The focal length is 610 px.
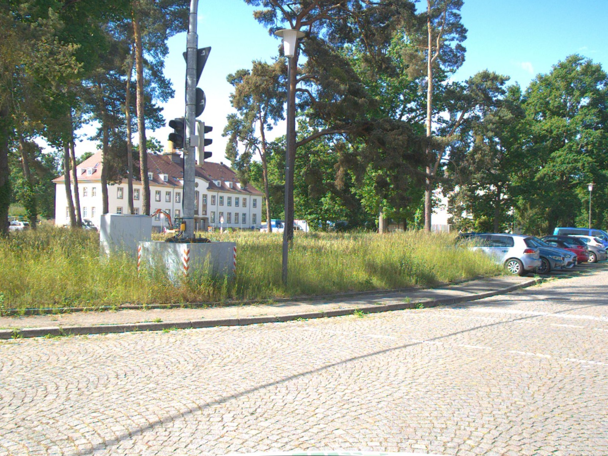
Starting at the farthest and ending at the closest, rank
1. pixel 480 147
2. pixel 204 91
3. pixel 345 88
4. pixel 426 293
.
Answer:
pixel 480 147 → pixel 345 88 → pixel 426 293 → pixel 204 91

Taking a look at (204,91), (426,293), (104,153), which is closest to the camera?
(204,91)

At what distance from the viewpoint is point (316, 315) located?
11101mm

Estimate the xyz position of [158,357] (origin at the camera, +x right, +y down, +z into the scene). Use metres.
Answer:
(-1.69, 1.43, 7.15)

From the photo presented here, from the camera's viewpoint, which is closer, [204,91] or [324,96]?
[204,91]

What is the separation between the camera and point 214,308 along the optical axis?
1121cm

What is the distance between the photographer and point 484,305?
13.0m

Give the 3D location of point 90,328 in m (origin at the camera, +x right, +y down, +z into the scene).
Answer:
(-3.19, 1.43, 9.19)

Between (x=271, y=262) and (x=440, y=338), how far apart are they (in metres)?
5.50

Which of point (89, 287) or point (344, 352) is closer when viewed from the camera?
point (344, 352)

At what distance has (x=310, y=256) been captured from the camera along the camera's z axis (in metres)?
14.7

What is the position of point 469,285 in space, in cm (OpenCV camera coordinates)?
(443, 148, 1643)

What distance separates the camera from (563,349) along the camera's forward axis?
26.0ft

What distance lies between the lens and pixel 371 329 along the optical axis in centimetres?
952

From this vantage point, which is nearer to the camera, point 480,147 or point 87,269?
point 87,269

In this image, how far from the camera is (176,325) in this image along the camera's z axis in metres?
9.73

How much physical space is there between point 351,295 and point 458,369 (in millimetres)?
6800

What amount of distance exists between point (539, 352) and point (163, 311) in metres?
6.15

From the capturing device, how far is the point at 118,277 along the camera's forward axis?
11392 mm

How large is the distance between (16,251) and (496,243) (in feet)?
56.4

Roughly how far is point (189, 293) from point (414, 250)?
7.28 m

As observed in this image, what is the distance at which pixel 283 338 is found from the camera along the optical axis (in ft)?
28.0

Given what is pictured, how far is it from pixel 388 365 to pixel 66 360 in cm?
363
